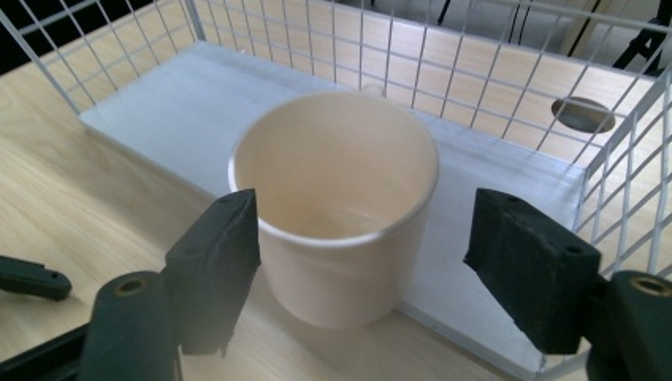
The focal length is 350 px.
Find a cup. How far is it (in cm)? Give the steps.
Pixel: (335, 156)
Edges: (305, 97), (389, 310)
Size in the image = √((389 - 305)² + (310 - 97)²) = 229 px
True size ≈ 11.7 cm
Distance from the camera = focal length × true size / size in the image = 350 × 11.7 / 229 = 17.9 cm
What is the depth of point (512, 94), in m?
0.316
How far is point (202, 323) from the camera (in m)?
0.069
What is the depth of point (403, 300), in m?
0.188
